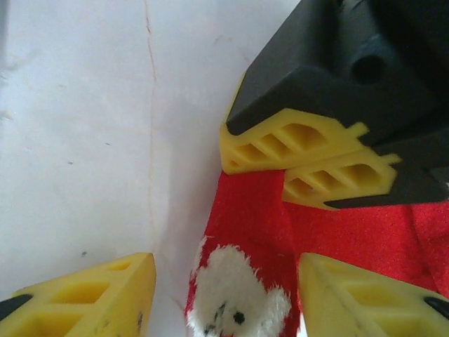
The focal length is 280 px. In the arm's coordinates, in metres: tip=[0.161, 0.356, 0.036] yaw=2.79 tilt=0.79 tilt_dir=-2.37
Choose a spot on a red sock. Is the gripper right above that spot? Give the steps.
Red sock: at (252, 211)
Spot straight below the gripper: (227, 267)
Error right in the image ≈ 0.008 m
Error up in the image ≈ 0.019 m
Image right, in the arm's axes = (cos(yaw), sin(yaw)) = (cos(2.79), sin(2.79)) = (-0.939, 0.344)
Image up, in the arm's axes = (-sin(yaw), cos(yaw)) = (-0.344, -0.939)
Move = error right · image right + error up · image up = 0.008 · (-0.939, 0.344) + 0.019 · (-0.344, -0.939) = (-0.014, -0.015) m
New position = tip + move = (0.161, 0.356) + (-0.014, -0.015) = (0.147, 0.341) m
Length of the move = √((-0.014)² + (-0.015)²) = 0.021 m
Lined up (within 0.02 m)? 0.021 ≥ 0.02, so no
